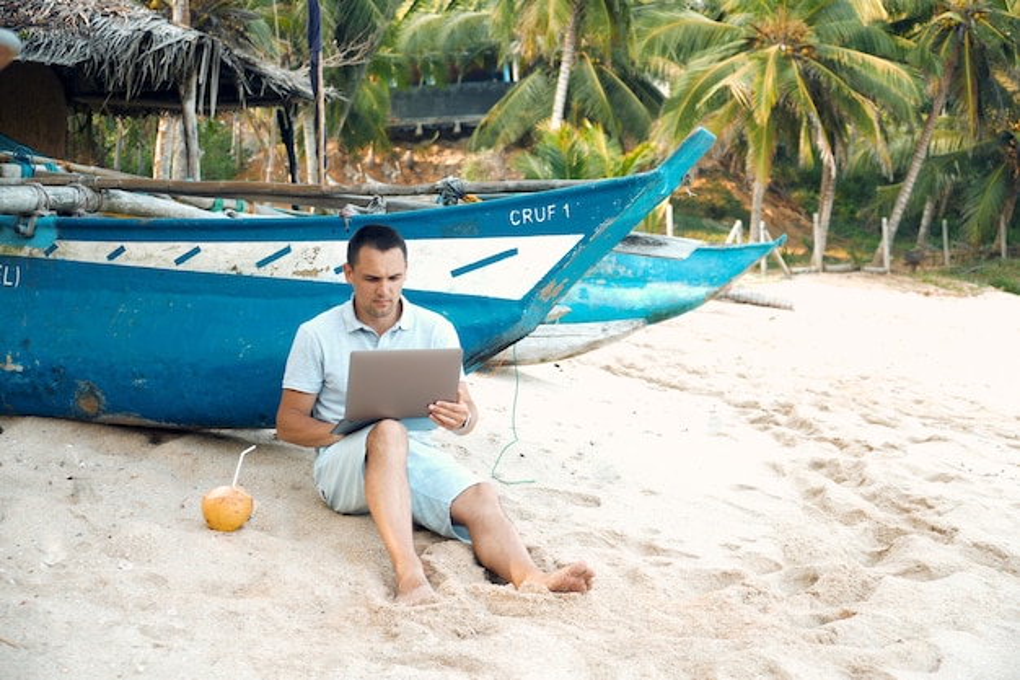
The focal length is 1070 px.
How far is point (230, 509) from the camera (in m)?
3.287
